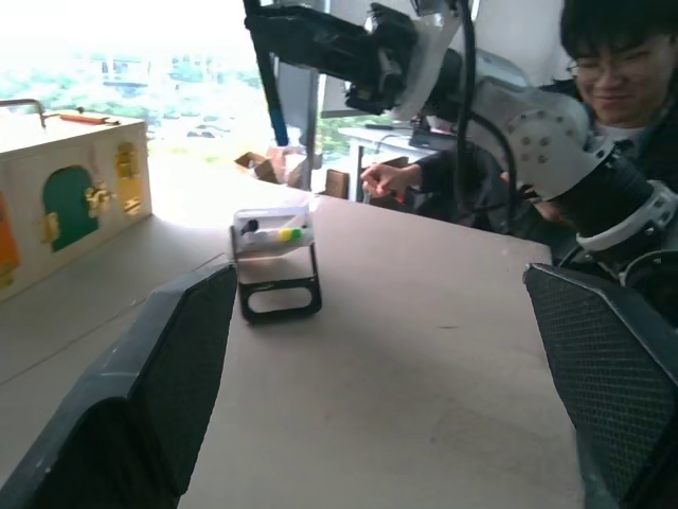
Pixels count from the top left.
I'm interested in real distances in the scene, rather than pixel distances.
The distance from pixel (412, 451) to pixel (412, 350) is 0.10 meters.
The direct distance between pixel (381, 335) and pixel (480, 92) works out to 0.21 meters.
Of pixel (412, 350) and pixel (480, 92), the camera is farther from pixel (412, 350).
